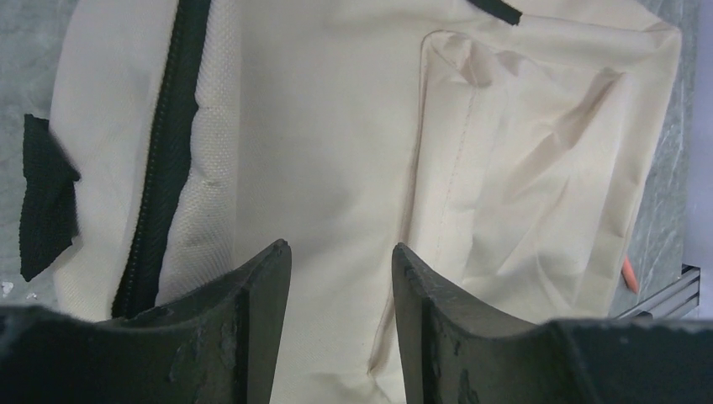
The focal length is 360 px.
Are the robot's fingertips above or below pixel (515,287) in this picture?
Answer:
above
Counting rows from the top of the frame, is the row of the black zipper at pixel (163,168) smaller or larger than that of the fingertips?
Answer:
smaller
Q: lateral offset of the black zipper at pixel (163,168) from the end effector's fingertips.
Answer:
left by 5.1 cm
